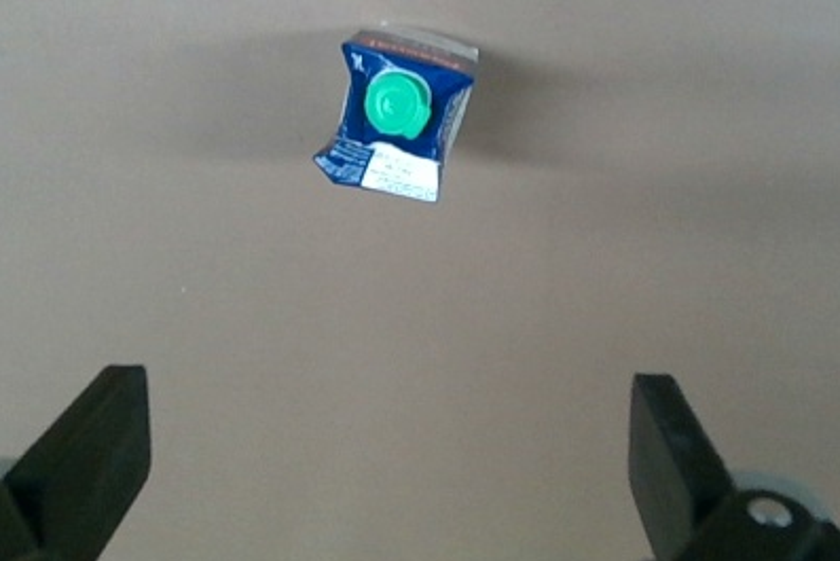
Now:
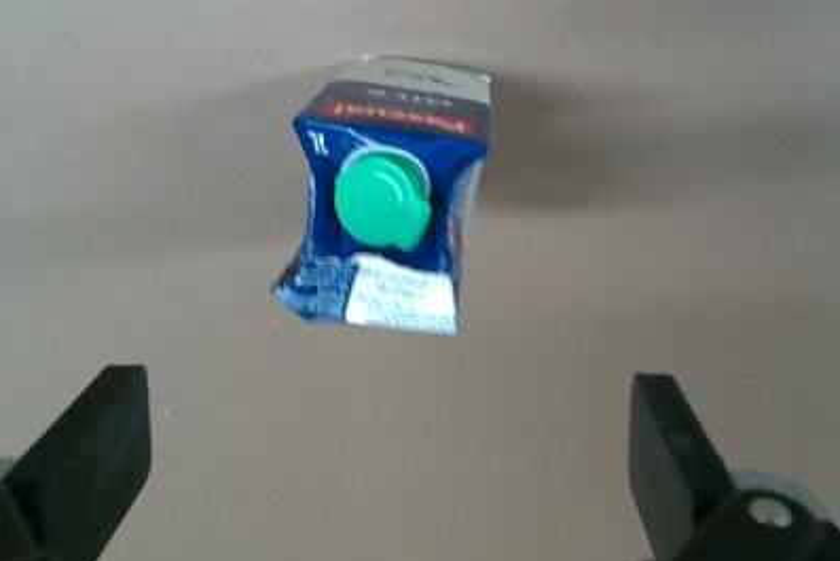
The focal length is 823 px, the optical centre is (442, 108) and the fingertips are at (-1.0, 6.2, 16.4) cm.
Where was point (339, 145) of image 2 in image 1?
[372, 65]
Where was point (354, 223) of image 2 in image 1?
[376, 118]
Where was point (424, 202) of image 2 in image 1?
[426, 108]
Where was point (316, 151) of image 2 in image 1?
[355, 67]
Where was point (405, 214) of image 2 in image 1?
[412, 115]
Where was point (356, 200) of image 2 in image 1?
[380, 102]
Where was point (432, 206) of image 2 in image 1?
[431, 111]
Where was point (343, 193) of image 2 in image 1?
[371, 97]
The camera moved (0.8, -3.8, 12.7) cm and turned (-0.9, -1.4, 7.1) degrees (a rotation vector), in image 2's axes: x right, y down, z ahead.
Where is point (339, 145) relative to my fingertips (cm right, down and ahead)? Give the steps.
In image 1: (372, 65)
Lens distortion: small
With the camera's turn undone = (372, 65) rotated by (0.9, 1.4, -7.1) degrees = (387, 60)
Parallax in y = 60 - 145 = -85 px
Pixels from centre = 60 - 108 = -48 px
Depth = (focal length · move down - pixels from centre · move ahead) / parallax = (823 · (-3.8) - (-48) · 12.7) / (-85) = (-3127.4 - (-609.6)) / (-85) = -2517.8 / (-85) = 29.6 cm
Right of the camera = (x - centre x) · depth / focal length = (339 - 442) · 29.6 / 823 = -3.7 cm
Down from the camera = (y - centre y) · depth / focal length = (145 - 108) · 29.6 / 823 = 1.3 cm
Offset = (right, down, depth) - fingertips = (-3.7, 1.3, 29.6) - (-1.0, 6.2, 16.4) = (-2.7, -4.9, 13.2) cm
Between the fingers? no
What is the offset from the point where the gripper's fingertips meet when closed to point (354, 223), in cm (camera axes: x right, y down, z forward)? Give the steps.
In image 1: (376, 118)
Lens distortion: small
With the camera's turn undone = (376, 118) rotated by (0.9, 1.4, -7.1) degrees = (397, 112)
Parallax in y = 112 - 223 = -111 px
Pixels from centre = 112 - 108 = 4 px
Depth = (focal length · move down - pixels from centre · move ahead) / parallax = (823 · (-3.8) - 4 · 12.7) / (-111) = (-3127.4 - 50.8) / (-111) = -3178.2 / (-111) = 28.6 cm
Right of the camera = (x - centre x) · depth / focal length = (354 - 442) · 28.6 / 823 = -3.1 cm
Down from the camera = (y - centre y) · depth / focal length = (223 - 108) · 28.6 / 823 = 4.0 cm
Offset = (right, down, depth) - fingertips = (-3.1, 4.0, 28.6) - (-1.0, 6.2, 16.4) = (-2.1, -2.2, 12.2) cm
Between the fingers? no
